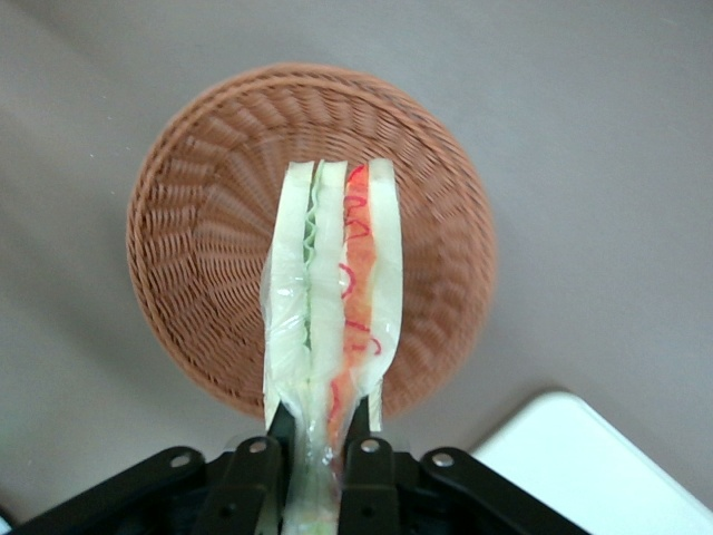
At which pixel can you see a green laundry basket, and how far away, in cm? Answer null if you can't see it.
null
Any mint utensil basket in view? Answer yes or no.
No.
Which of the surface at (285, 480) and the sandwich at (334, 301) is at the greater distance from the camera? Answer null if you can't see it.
sandwich at (334, 301)
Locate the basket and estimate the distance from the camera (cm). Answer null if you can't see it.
(201, 223), 38.3 cm
